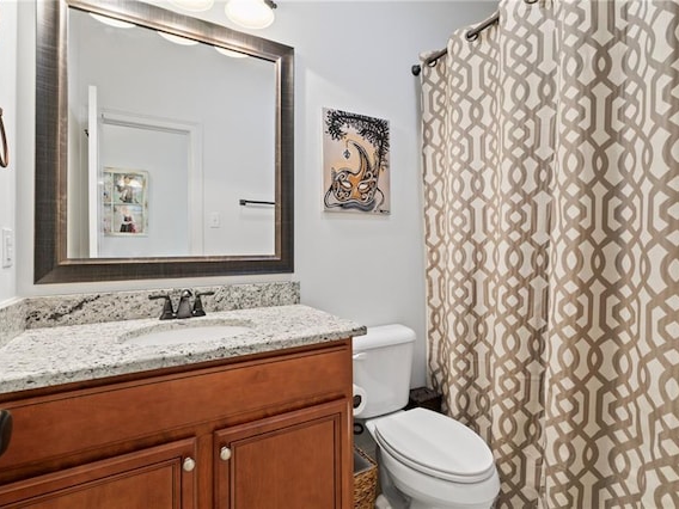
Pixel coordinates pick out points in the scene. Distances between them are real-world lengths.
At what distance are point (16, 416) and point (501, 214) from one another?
5.32 ft

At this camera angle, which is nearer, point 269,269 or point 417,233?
point 269,269

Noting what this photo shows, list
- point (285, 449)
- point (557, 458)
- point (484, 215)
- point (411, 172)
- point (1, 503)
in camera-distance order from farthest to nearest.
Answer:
point (411, 172), point (484, 215), point (557, 458), point (285, 449), point (1, 503)

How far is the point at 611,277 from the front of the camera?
1235 mm

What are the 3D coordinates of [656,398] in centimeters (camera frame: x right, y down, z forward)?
(94, 43, 110)

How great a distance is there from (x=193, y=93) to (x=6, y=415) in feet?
4.24

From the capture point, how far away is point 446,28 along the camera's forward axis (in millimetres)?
2164

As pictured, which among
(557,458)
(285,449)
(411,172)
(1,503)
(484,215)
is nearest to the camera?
(1,503)

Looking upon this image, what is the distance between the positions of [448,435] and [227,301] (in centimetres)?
101

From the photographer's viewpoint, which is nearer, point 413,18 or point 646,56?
point 646,56

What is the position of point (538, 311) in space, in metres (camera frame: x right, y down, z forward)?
(0.80, 0.23, 1.49)

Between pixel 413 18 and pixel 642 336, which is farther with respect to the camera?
pixel 413 18

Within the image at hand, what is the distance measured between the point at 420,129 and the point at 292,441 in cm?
165

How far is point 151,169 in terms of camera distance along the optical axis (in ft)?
4.58

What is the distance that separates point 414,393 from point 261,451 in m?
1.11

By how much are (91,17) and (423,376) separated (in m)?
2.13

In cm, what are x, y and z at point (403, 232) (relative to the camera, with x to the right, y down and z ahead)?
(34, -12, 198)

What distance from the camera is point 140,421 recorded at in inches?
34.4

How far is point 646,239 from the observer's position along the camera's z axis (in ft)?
3.69

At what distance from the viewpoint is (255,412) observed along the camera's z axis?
1017 millimetres

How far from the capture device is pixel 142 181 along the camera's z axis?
1387mm

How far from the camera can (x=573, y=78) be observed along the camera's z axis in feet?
4.17

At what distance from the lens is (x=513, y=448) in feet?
5.06
